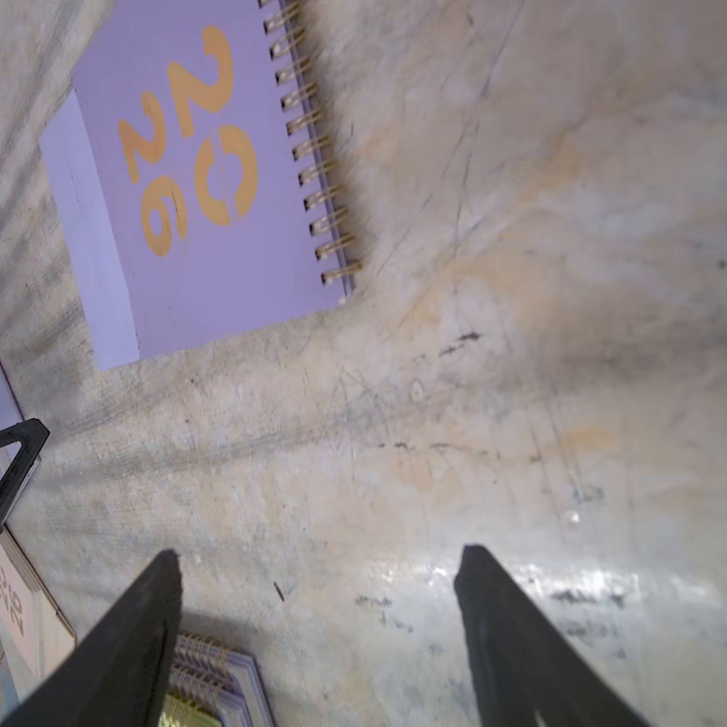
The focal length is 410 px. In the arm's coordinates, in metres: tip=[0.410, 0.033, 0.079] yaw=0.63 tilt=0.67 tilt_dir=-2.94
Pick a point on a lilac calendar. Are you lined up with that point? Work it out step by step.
Lilac calendar: pixel (211, 182)
Spot straight below the gripper: (427, 464)
Offset right in the image ≈ -0.096 m
Offset up in the image ≈ 0.100 m
Image right, in the arm's axes = (cos(yaw), sin(yaw)) = (cos(0.63), sin(0.63)) = (0.808, 0.589)
Image up, in the arm's axes = (-sin(yaw), cos(yaw)) = (-0.589, 0.808)
Move = offset right × image right + offset up × image up = -0.096 × (0.808, 0.589) + 0.100 × (-0.589, 0.808) = (-0.136, 0.024) m
Target = tip + move = (0.410, 0.033) + (-0.136, 0.024) = (0.274, 0.057) m
Distance to move = √((-0.136)² + 0.024²) = 0.138 m
Lined up (within 0.02 m)? 0.138 ≥ 0.02, so no
